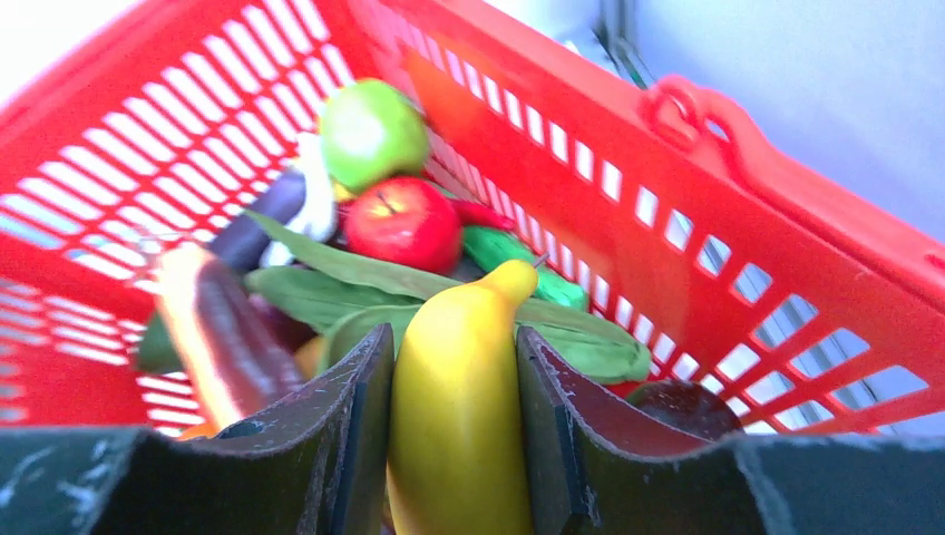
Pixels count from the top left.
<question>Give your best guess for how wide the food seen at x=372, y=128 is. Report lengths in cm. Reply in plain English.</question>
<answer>To grasp the food seen at x=372, y=128, the gripper must open about 7.1 centimeters.</answer>
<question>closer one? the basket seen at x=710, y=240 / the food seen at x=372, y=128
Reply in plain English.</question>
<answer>Between the basket seen at x=710, y=240 and the food seen at x=372, y=128, the one more in the foreground is the basket.</answer>
